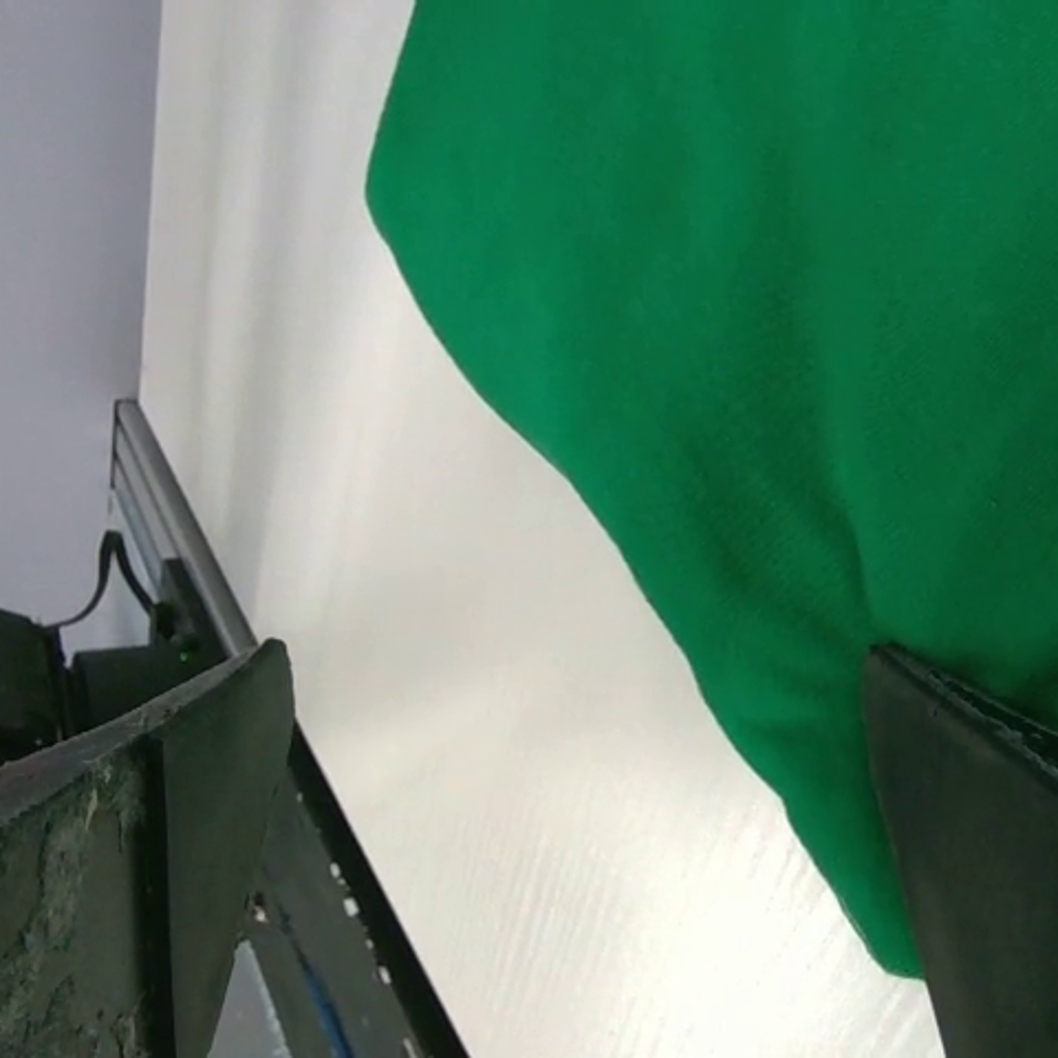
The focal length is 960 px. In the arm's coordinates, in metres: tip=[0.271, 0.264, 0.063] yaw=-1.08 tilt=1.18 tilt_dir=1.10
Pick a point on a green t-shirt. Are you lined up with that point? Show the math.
Green t-shirt: at (988, 309)
Where the gripper would land, going straight down: (724, 652)
Offset right in the picture ≈ 0.048 m
Offset up in the picture ≈ 0.052 m
Picture right, in the arm's axes = (cos(yaw), sin(yaw)) = (cos(-1.08), sin(-1.08)) = (0.471, -0.882)
Picture up, in the arm's axes = (-sin(yaw), cos(yaw)) = (0.882, 0.471)
Move = offset right × picture right + offset up × picture up = 0.048 × (0.471, -0.882) + 0.052 × (0.882, 0.471) = (0.068, -0.018) m
Goal = tip + move = (0.271, 0.264) + (0.068, -0.018) = (0.339, 0.246) m
Distance to move = √(0.068² + (-0.018)²) = 0.070 m
Lined up (within 0.02 m)? 0.070 ≥ 0.02, so no
